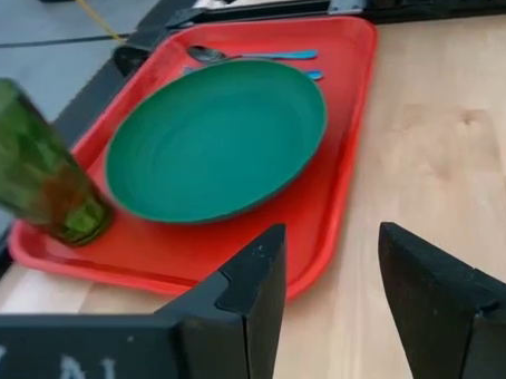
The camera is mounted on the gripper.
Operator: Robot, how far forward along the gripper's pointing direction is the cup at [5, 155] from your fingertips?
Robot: about 17.3 cm
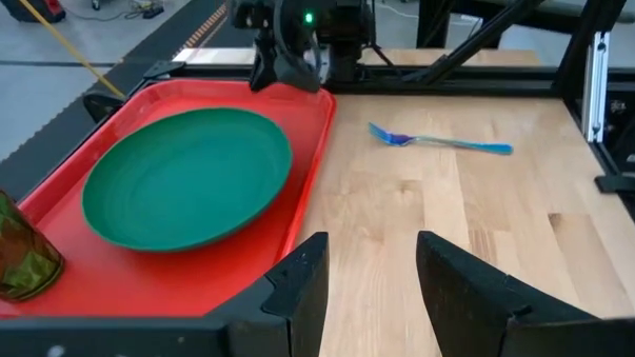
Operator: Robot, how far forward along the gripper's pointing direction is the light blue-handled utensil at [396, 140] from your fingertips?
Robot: about 39.0 cm
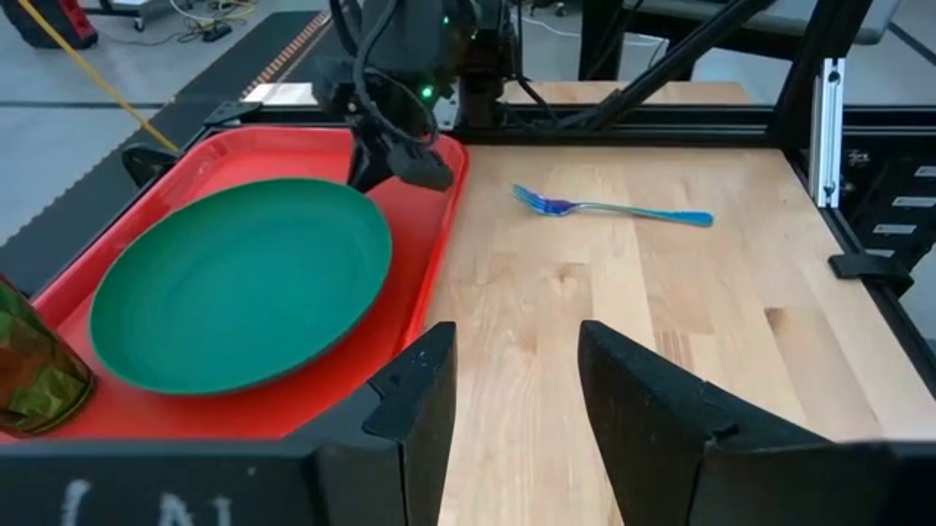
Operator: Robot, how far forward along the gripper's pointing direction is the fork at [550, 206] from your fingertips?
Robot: about 39.1 cm
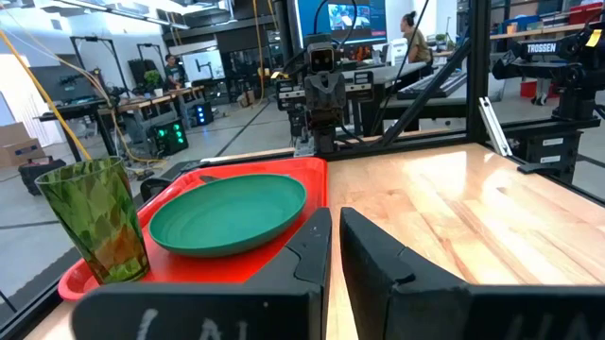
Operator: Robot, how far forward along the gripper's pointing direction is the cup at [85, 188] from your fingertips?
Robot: about 21.5 cm
